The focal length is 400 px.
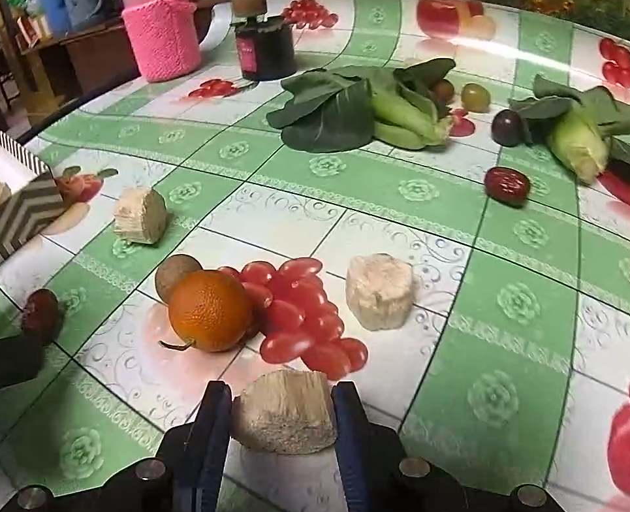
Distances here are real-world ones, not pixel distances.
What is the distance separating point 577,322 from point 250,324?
0.464 feet

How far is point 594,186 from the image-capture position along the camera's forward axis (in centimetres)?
22.3

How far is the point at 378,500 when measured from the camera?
0.069 m

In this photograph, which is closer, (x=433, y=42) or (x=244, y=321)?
(x=244, y=321)

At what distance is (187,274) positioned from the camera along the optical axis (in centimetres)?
15.7

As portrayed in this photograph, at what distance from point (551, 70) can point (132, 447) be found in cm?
45.8

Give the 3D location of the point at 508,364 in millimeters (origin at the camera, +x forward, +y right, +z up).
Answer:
(139, 76, -40)

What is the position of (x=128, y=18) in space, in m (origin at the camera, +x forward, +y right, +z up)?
(0.356, -0.197, 0.271)

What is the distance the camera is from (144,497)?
0.204 feet

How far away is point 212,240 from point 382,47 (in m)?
0.333

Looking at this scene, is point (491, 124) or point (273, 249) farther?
point (491, 124)

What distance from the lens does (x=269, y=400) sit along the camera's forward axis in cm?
10.2

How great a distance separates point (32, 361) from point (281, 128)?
0.733ft

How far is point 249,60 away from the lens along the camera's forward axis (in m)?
0.357

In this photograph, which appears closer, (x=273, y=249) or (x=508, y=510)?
(x=508, y=510)

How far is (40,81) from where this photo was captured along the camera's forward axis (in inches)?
62.86

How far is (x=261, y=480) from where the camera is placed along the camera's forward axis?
0.114 meters
